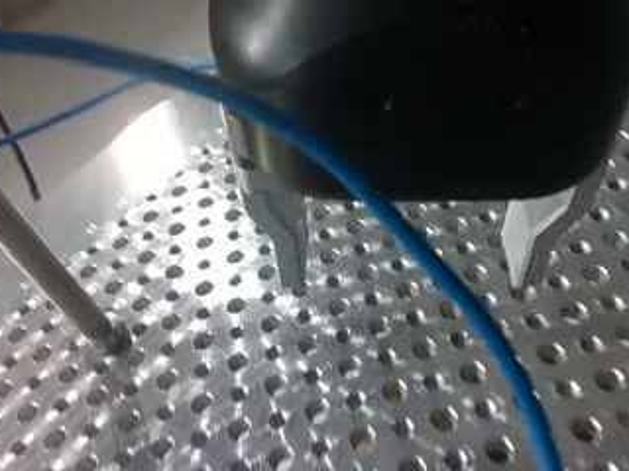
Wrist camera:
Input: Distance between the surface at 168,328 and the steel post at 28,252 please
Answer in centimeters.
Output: About 6.3 cm.
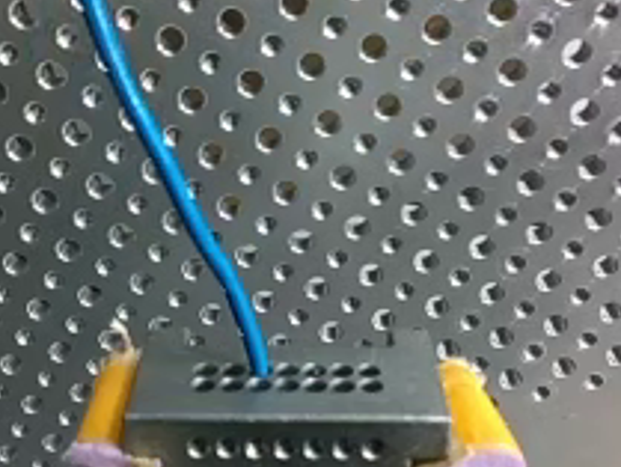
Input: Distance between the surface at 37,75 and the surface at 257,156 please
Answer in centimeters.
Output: About 7.5 cm.
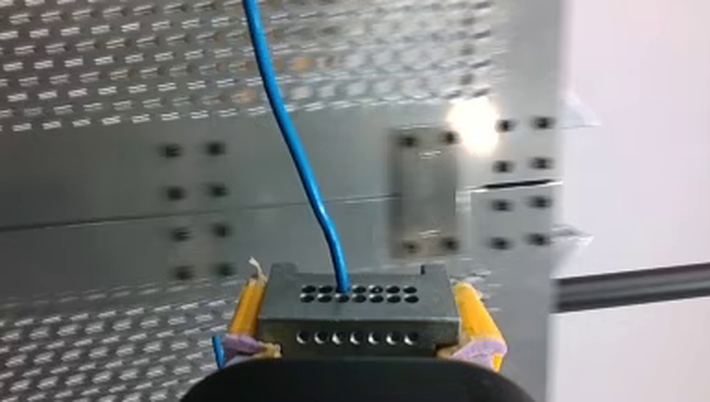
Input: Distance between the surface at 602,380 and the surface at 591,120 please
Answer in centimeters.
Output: About 22.3 cm.
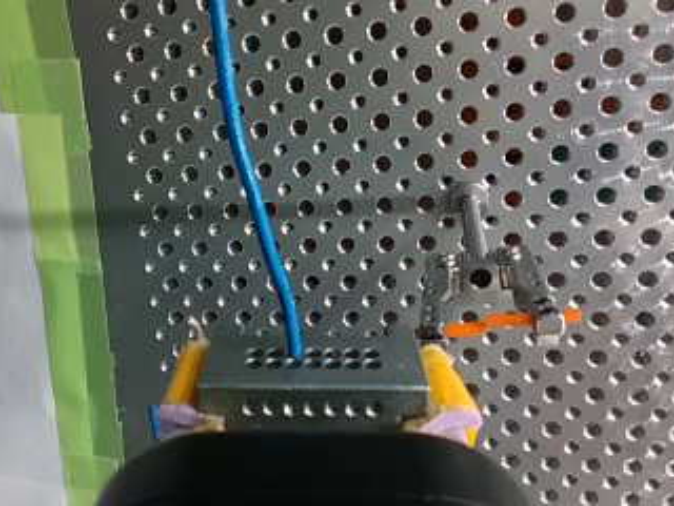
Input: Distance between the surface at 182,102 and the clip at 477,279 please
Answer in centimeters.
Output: About 19.1 cm.
